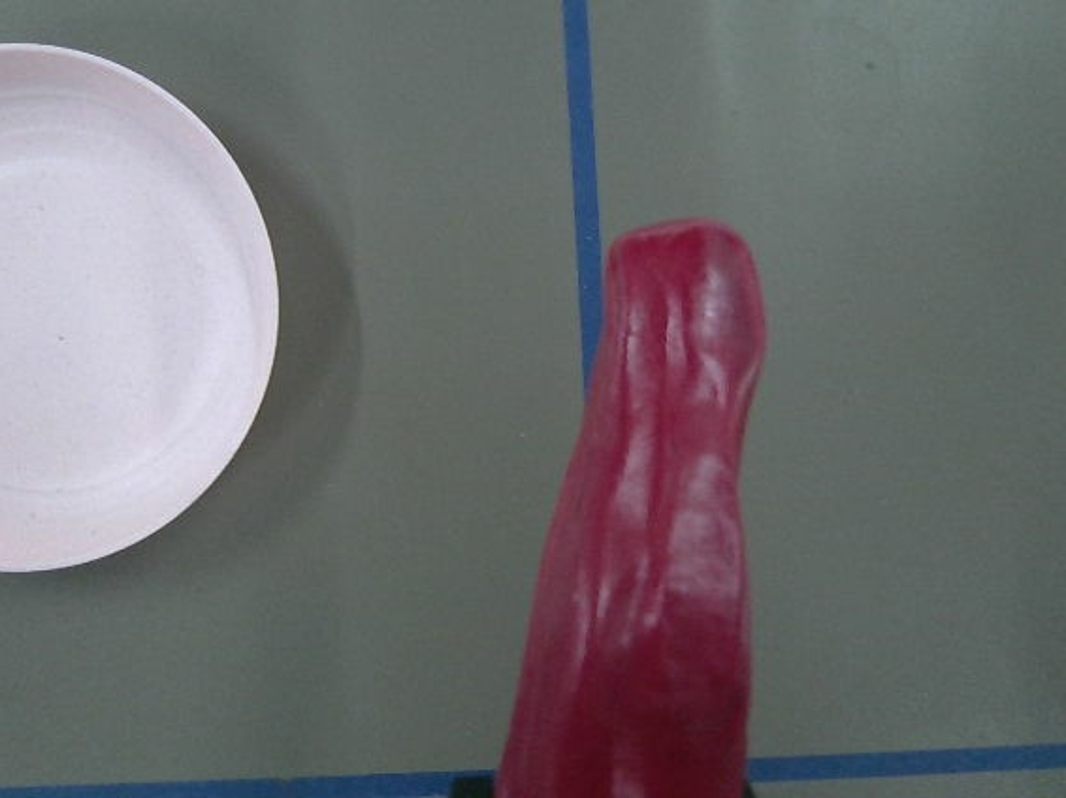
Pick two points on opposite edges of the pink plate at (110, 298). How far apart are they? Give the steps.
True size ~ 18.9 cm
Opposite edges: (107, 63), (107, 554)
Size in the image = 554 - 63 = 491 px
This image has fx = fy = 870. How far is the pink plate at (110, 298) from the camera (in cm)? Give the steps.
Distance from the camera = focal length * true size / size in the image = 870 * 18.9 / 491 = 33.5 cm
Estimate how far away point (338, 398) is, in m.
0.361
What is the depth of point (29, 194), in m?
0.357
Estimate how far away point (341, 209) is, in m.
0.362
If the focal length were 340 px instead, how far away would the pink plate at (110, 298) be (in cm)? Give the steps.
Distance from the camera = focal length * true size / size in the image = 340 * 18.9 / 491 = 13.1 cm
